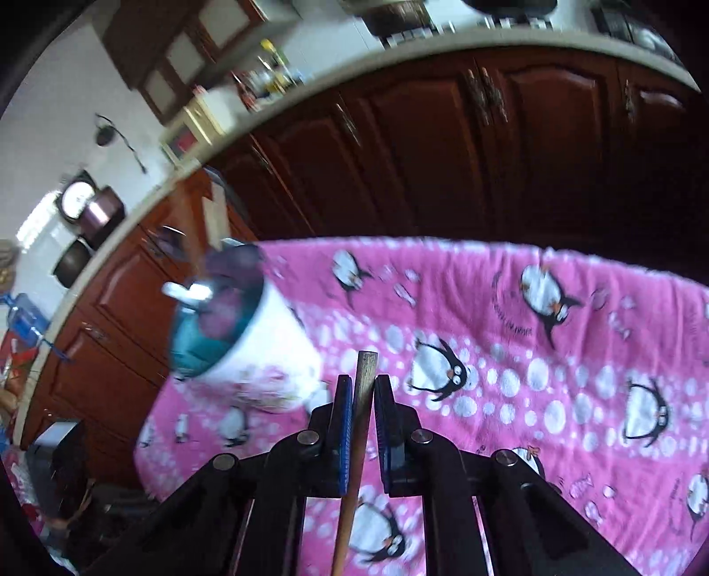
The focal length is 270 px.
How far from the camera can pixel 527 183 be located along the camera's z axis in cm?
61.6

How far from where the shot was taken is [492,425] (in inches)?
6.79

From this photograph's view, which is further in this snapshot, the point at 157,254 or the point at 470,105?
the point at 157,254

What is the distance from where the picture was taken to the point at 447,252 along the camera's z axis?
223 millimetres

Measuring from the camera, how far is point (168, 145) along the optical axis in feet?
3.663

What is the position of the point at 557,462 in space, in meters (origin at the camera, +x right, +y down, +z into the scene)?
(0.140, 0.103, 0.132)

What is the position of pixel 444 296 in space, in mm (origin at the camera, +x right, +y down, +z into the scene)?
(74, -16, 223)

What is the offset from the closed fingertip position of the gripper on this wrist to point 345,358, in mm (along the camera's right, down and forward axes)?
(-12, 6, 138)

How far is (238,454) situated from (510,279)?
0.306m

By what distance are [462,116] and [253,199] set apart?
935mm

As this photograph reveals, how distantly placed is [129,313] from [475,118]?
53.52 inches

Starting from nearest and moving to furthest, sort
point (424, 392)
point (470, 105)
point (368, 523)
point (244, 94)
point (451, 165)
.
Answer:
point (368, 523)
point (424, 392)
point (470, 105)
point (451, 165)
point (244, 94)

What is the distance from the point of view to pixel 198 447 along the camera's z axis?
26.8 cm

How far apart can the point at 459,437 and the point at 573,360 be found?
0.106m

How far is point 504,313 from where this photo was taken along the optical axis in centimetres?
19.1

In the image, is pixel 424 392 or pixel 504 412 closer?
pixel 504 412

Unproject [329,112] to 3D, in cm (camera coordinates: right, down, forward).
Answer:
(-8.4, -62.0, 66.6)

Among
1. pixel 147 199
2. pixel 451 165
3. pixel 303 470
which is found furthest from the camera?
pixel 147 199

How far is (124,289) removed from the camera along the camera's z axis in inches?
31.20

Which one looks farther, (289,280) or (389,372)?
(289,280)

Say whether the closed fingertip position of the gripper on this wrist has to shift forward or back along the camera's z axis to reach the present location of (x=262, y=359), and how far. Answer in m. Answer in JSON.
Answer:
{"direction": "forward", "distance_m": 0.069}

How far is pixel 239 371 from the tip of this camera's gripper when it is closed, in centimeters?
10.6

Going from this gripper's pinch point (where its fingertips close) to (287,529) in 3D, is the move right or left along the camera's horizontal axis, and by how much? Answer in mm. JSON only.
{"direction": "left", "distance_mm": 17}

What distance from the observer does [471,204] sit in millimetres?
773

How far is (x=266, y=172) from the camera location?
949 mm

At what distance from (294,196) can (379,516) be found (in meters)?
1.103

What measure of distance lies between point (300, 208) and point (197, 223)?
1.607 feet
